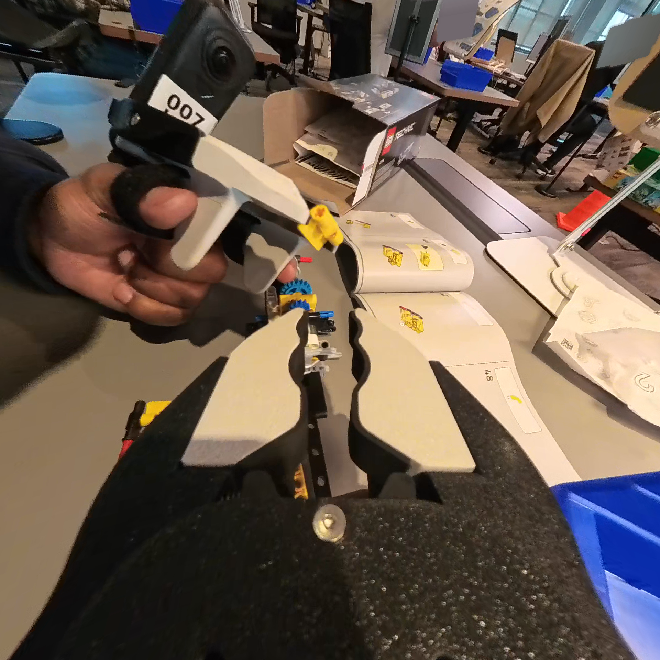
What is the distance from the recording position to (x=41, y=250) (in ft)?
0.58

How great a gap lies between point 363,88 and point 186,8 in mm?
336

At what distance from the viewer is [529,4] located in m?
4.44

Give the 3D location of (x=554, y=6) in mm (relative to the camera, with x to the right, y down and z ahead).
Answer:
(3531, -5081, 4352)

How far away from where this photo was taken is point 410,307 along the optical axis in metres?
0.26

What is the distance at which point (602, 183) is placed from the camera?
1.17 m

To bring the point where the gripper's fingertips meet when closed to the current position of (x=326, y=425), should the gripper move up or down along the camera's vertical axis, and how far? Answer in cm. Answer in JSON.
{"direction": "down", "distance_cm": 7.5}

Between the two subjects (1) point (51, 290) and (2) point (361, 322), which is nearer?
(2) point (361, 322)

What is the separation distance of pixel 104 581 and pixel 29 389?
194 mm

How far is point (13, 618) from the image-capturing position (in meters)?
0.12

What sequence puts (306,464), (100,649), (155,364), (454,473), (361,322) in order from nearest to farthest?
(100,649) < (454,473) < (361,322) < (306,464) < (155,364)

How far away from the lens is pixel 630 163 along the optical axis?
120.2 centimetres

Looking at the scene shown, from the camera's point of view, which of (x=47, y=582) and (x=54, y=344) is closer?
(x=47, y=582)

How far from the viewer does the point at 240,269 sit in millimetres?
270

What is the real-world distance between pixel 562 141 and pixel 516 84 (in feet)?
3.50

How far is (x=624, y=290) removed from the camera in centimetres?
37.6

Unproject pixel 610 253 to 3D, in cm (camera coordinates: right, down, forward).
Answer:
(251.5, -68.9, 248.4)

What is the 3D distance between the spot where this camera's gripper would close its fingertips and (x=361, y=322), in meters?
0.03

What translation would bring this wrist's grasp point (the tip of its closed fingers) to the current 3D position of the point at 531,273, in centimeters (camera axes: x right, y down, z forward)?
(26.0, -6.4, 21.3)

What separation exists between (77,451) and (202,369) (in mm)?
78

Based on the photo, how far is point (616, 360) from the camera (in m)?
0.27

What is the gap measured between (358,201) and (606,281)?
359mm

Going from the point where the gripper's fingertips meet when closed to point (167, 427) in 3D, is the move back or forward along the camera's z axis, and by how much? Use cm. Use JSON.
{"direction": "back", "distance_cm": 7.4}

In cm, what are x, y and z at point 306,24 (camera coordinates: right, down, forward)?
(-30.5, -401.1, 363.7)

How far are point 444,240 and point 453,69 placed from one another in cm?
238.8

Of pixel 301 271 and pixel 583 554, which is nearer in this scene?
pixel 583 554

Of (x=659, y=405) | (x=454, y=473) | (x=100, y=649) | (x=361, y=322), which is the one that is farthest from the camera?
(x=659, y=405)
